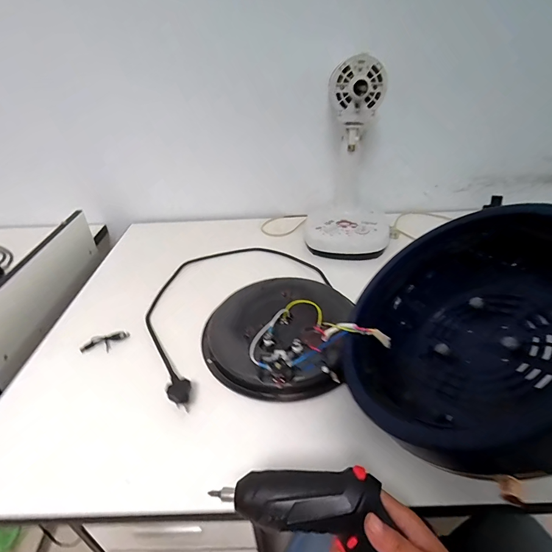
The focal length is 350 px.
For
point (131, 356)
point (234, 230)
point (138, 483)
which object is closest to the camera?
point (138, 483)

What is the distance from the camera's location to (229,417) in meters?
0.45

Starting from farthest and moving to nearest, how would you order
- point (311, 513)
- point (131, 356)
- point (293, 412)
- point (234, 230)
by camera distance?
point (234, 230) → point (131, 356) → point (293, 412) → point (311, 513)

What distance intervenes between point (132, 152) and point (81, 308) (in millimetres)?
528

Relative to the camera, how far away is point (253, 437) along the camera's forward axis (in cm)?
42.8

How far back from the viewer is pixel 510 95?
1.652ft

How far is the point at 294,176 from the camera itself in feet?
2.99

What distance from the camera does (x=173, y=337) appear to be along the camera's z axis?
566 mm

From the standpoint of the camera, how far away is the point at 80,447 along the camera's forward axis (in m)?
0.44

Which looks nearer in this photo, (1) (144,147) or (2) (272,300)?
(2) (272,300)

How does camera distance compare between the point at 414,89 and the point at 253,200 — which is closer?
the point at 414,89

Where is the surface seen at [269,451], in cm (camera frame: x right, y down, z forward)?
(-0.8, 21.0, 41.7)

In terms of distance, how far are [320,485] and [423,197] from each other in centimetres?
85.7

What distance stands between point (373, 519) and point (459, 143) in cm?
81.6

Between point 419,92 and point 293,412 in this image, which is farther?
point 419,92

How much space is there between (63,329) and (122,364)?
0.16 metres

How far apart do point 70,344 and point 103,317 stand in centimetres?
7.0

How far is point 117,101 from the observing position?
894 mm

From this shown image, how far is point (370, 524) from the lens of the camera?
0.26 m

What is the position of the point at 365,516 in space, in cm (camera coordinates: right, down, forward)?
(6.7, 18.2, 26.2)

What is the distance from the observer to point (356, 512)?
0.875 feet

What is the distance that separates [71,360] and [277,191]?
25.46 inches

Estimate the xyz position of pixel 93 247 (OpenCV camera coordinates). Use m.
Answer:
(-0.441, -0.070, 0.840)
